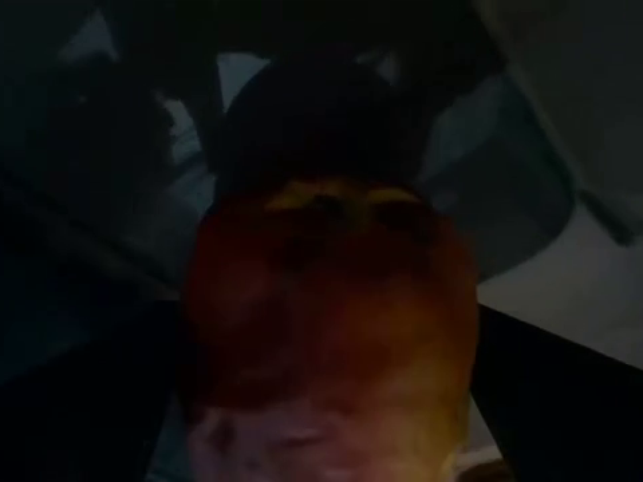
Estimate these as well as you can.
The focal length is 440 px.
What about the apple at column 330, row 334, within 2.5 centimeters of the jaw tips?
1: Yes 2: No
2: No
